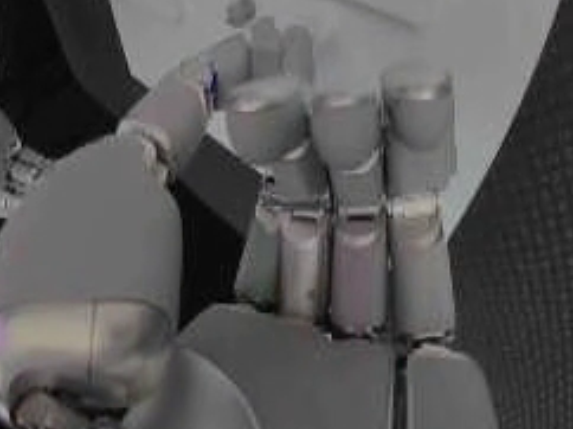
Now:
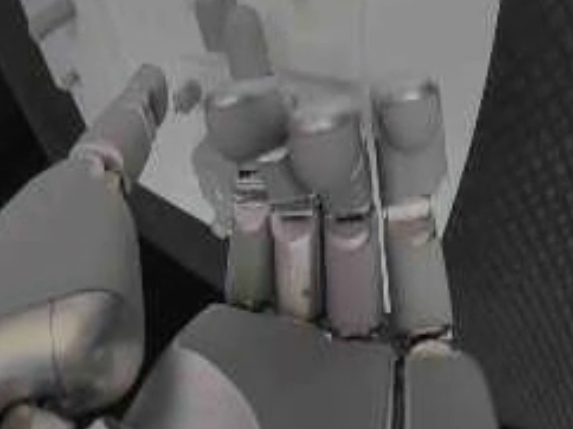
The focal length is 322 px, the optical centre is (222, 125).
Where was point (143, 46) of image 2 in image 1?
out of view
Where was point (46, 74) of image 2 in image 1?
out of view
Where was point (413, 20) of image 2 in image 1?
out of view
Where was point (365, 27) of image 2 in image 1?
out of view
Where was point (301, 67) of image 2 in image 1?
out of view
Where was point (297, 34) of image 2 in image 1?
out of view
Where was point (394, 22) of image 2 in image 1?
out of view
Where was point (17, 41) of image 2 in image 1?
out of view
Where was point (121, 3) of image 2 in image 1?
out of view
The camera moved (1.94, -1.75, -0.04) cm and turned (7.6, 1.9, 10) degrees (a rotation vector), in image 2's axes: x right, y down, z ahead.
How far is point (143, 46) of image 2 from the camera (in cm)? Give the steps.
Match in image 1: out of view, so can't triangulate
Estimated depth ~ 21.3 cm
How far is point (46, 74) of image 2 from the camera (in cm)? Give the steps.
Match in image 1: out of view, so can't triangulate
Estimated depth ~ 38.6 cm
